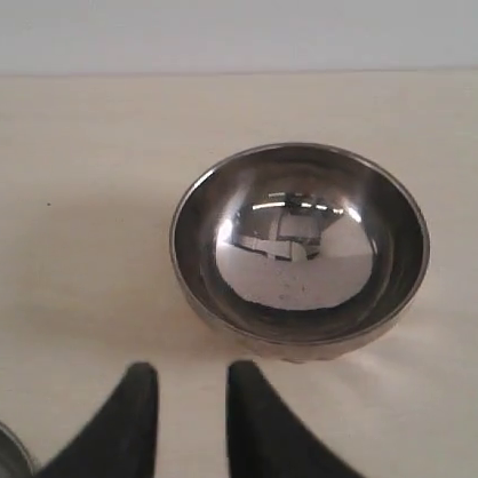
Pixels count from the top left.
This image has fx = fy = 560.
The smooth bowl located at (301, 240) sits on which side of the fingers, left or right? Right, no doubt.
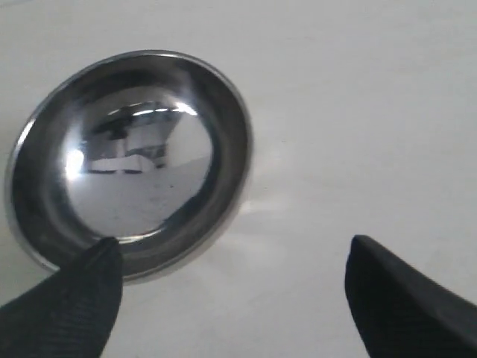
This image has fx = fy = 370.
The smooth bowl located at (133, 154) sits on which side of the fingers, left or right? Left, no doubt.
